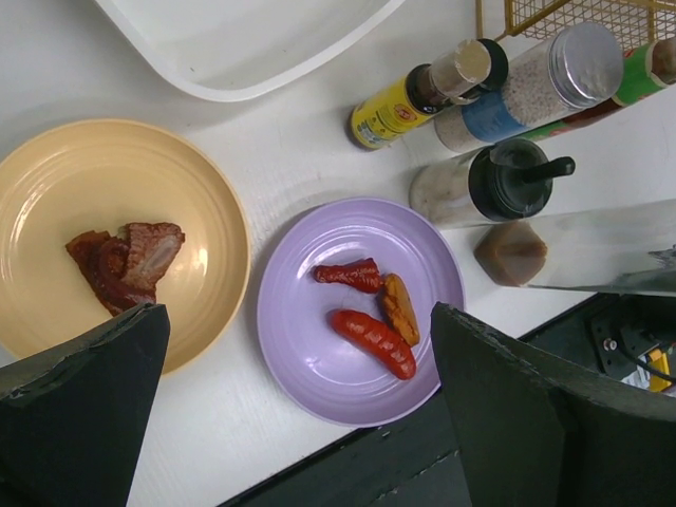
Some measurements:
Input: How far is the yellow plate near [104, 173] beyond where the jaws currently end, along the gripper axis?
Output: approx. 19.5 cm
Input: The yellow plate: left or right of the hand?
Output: left
